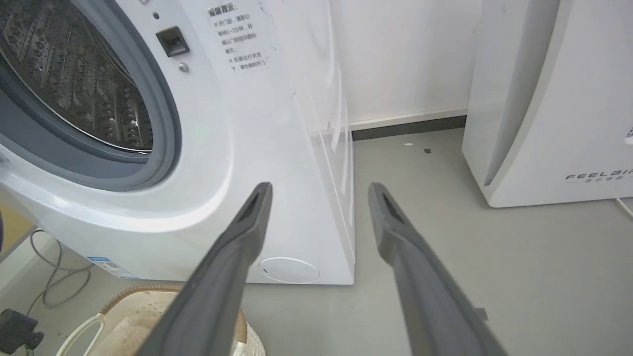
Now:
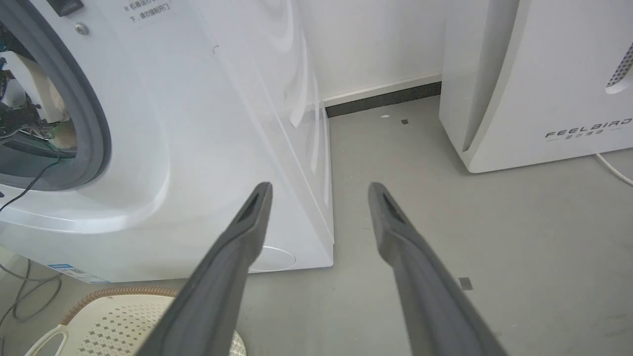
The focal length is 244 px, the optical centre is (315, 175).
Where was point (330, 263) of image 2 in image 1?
[351, 281]
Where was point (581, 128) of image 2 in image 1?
[601, 173]
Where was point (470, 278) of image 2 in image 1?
[485, 308]
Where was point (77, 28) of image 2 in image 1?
[180, 67]
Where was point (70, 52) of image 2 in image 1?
[168, 83]
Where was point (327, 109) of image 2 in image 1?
[353, 132]
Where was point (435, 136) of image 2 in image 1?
[458, 168]
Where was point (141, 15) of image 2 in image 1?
[241, 66]
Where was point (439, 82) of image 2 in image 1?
[464, 116]
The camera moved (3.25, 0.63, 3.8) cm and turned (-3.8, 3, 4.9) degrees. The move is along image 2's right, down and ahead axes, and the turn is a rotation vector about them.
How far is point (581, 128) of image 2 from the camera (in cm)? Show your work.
Same point in image 1: (601, 173)
Lens distortion: too large to triangulate
Depth by eye ≈ 40.6 cm
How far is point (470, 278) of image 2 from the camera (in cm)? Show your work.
Same point in image 1: (485, 308)
Lens distortion: small
Corrected for the turn = (485, 308) rotated by (3.8, -3, -4.9) degrees = (471, 270)
Shift in y = 270 - 278 = -8 px, too small to triangulate
Depth by eye ≈ 40.2 cm
